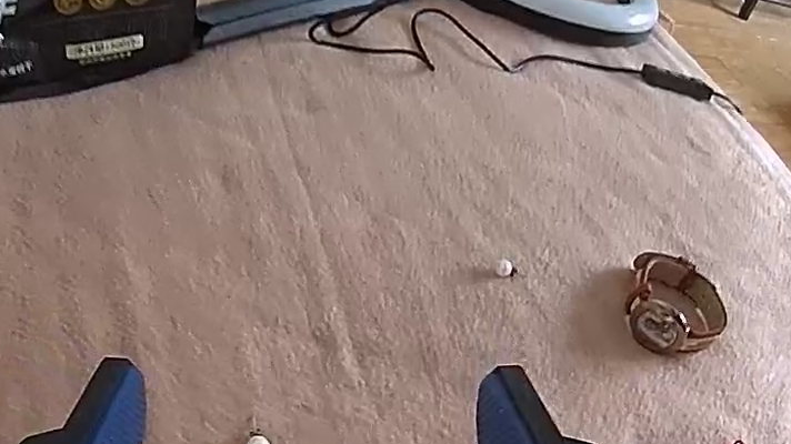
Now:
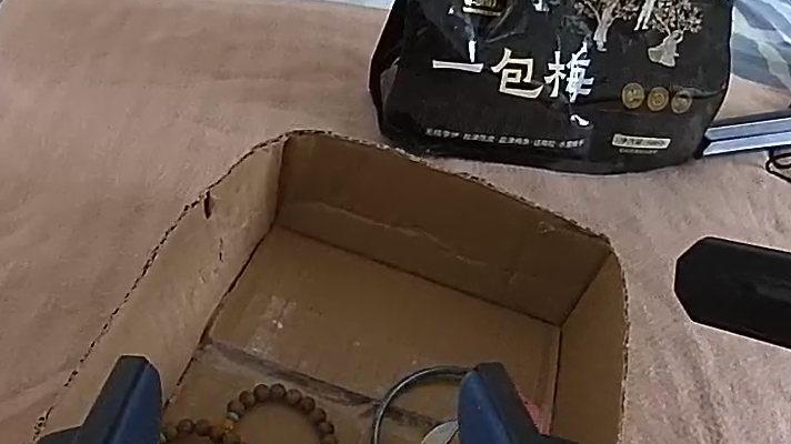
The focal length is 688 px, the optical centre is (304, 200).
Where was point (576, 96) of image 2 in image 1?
[0, 18]
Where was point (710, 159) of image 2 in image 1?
[222, 45]
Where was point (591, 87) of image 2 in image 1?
[16, 3]
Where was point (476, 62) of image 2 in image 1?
out of view
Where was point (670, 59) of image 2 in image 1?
out of view
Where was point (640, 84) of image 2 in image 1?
out of view
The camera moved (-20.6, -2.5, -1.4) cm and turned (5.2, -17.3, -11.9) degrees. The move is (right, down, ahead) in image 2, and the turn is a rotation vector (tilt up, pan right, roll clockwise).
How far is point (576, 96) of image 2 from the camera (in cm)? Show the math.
Same point in image 1: (0, 18)
Lens distortion: too large to triangulate
Depth ~ 40.1 cm
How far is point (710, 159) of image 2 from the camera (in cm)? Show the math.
Same point in image 1: (222, 45)
Lens distortion: too large to triangulate
Depth ~ 45.2 cm
